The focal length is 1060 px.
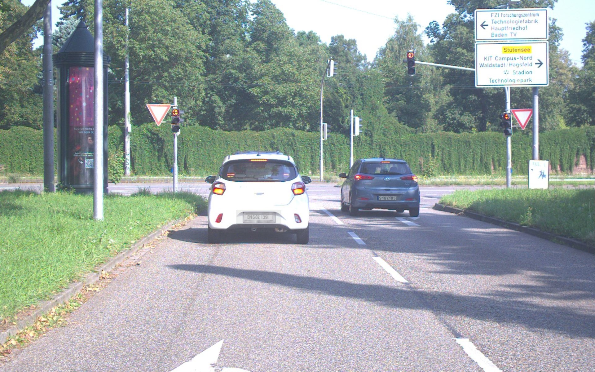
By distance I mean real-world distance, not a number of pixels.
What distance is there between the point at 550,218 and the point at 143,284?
11.1 meters

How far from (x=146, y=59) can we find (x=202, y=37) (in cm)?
389

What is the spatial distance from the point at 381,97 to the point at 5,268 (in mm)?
60716

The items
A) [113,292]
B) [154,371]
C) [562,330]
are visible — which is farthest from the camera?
[113,292]

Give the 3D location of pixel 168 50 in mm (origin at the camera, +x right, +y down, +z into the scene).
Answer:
(-7920, -8169, 66337)

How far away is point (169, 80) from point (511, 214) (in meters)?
47.6

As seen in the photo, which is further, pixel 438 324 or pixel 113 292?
pixel 113 292

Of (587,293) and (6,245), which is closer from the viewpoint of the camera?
(587,293)

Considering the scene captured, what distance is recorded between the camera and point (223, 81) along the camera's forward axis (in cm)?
7496

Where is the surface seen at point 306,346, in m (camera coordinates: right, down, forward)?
(0.08, 1.28, 8.33)

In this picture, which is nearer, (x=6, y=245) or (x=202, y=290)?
(x=202, y=290)

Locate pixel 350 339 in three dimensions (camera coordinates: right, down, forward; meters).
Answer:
(0.46, 1.29, 8.80)

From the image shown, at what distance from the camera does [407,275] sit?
13171mm

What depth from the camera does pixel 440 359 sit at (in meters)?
7.88

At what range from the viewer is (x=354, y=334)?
901 cm

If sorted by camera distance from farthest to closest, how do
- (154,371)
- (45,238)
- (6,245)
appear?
(45,238)
(6,245)
(154,371)

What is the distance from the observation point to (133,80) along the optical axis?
232 feet

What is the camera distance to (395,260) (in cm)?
1507

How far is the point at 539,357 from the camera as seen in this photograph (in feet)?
26.5

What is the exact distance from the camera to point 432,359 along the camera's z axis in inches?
310

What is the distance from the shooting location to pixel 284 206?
17233mm

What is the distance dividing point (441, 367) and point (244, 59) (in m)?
67.3

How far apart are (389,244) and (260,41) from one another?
202 feet
